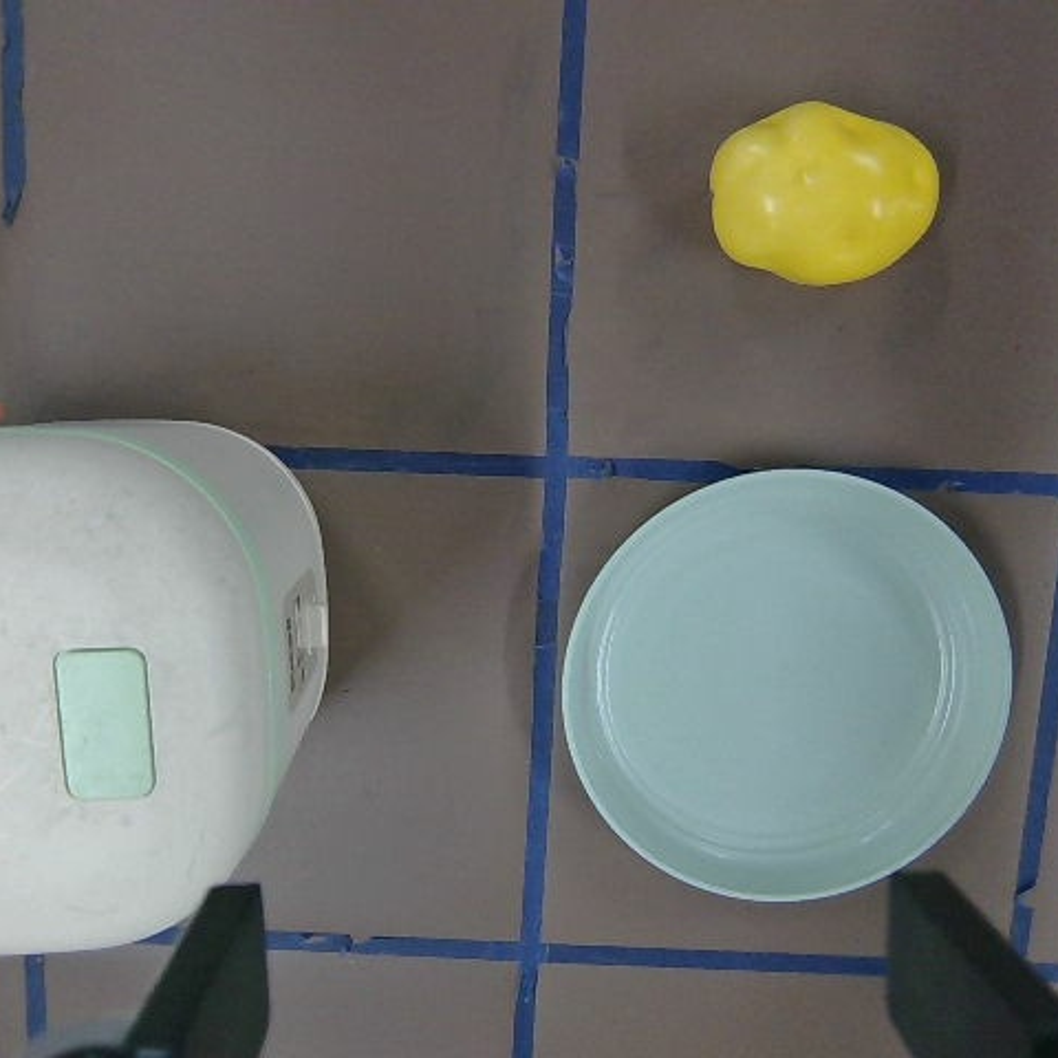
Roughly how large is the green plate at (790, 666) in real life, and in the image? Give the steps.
True span ~ 20.3 cm
Edges: (629, 843), (946, 527)
Span in pixels = sqrt((946 - 629)**2 + (843 - 527)**2) = 448 px
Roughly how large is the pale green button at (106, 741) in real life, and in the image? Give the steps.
True span ~ 4.5 cm
Edges: (99, 648), (111, 798)
Span in pixels = sqrt((111 - 99)**2 + (798 - 648)**2) = 150 px
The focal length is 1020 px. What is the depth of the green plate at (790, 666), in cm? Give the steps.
Distance = focal length * true span / span in pixels = 1020 * 20.3 / 448 = 46.2 cm
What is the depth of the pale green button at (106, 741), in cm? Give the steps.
Distance = focal length * true span / span in pixels = 1020 * 4.5 / 150 = 30.6 cm
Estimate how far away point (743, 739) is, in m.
0.480
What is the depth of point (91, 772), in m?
0.299
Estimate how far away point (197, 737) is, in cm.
30.1
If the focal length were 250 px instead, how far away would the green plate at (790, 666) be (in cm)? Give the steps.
Distance = focal length * true span / span in pixels = 250 * 20.3 / 448 = 11.3 cm
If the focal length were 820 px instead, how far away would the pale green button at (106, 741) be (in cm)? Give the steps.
Distance = focal length * true span / span in pixels = 820 * 4.5 / 150 = 24.6 cm
